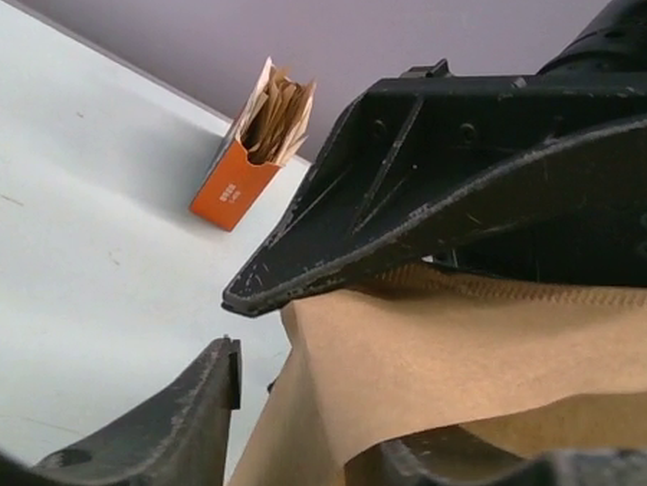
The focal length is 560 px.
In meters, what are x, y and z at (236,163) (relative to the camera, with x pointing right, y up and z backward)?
(-0.087, 0.078, -0.561)

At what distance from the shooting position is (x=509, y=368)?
118 millimetres

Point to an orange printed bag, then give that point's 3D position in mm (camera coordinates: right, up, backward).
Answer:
(250,166), at (-72, 75, -557)

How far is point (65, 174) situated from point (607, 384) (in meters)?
0.58

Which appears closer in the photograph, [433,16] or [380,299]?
[380,299]

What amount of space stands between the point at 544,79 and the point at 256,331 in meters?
0.48

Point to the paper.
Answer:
[473, 351]

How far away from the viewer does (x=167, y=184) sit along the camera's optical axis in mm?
640

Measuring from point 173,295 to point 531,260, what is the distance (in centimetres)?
44.8

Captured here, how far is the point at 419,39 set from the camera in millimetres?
694

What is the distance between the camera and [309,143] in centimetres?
82.6

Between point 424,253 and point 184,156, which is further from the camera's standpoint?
point 184,156

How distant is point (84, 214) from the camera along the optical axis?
566 mm

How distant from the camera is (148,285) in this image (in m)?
0.56

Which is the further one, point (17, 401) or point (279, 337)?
point (279, 337)

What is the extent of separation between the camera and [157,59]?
0.76m

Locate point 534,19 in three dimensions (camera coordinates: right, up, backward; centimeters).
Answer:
(23.4, 24.9, -65.8)

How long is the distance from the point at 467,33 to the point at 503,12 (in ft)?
0.14

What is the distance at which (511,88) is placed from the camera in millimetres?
152
